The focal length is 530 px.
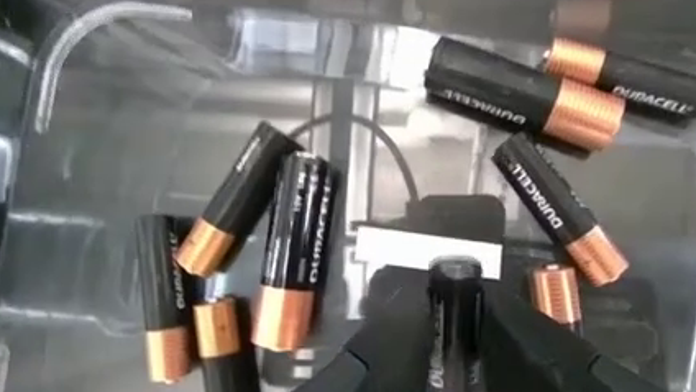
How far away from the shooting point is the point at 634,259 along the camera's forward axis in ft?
0.430

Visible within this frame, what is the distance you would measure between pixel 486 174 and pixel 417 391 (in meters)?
0.083

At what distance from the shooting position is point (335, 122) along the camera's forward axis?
0.147m

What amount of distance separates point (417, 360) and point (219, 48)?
0.372ft

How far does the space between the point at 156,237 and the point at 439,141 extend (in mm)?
79

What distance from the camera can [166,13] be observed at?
0.517ft

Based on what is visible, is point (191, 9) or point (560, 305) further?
point (191, 9)

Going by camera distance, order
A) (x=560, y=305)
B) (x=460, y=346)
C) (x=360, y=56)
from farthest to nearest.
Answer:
(x=360, y=56) > (x=560, y=305) > (x=460, y=346)

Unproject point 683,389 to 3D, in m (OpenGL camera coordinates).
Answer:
(0.087, -0.050, -0.126)

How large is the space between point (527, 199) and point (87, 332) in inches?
4.90

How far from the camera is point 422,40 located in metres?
0.145

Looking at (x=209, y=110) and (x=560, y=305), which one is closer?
(x=560, y=305)

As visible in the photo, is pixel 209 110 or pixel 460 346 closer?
pixel 460 346

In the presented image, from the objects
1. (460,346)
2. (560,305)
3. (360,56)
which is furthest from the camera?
(360,56)

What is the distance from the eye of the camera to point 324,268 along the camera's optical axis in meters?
0.143

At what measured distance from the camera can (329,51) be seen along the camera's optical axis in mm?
149

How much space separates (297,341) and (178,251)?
4.1cm

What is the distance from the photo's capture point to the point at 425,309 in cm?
8.9

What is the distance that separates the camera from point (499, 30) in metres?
0.141

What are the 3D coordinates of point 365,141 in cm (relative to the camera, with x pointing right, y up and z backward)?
(0.5, 1.5, -14.5)

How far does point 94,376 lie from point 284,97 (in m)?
0.093

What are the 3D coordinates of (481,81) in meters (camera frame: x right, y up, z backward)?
(0.034, 0.029, -0.132)

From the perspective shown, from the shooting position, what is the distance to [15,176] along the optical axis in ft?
0.527
